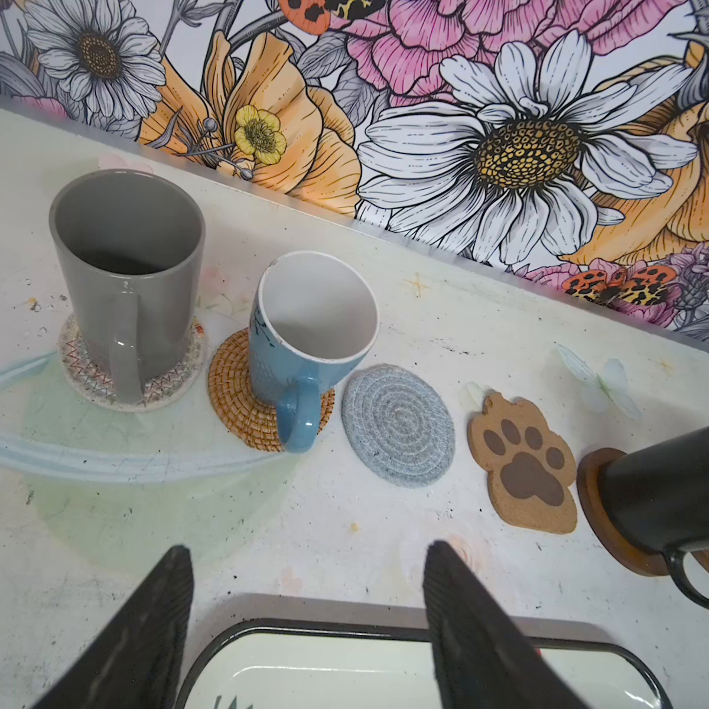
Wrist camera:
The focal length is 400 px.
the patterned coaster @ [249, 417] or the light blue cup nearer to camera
the light blue cup

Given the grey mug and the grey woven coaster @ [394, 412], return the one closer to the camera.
the grey mug

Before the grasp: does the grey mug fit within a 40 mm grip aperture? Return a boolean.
false

